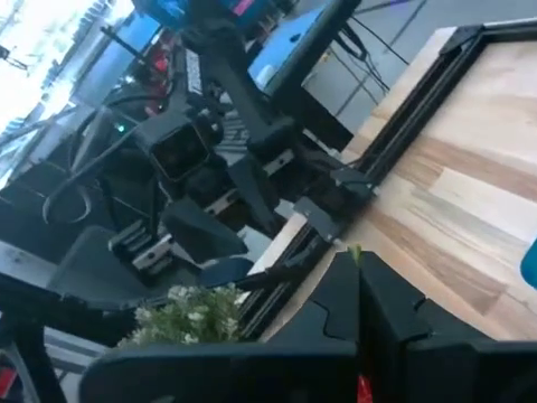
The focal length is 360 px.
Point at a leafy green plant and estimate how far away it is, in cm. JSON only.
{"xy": [198, 318], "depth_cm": 44.7}
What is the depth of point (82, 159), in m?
0.329
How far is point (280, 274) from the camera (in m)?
0.616
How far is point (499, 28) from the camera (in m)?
0.576
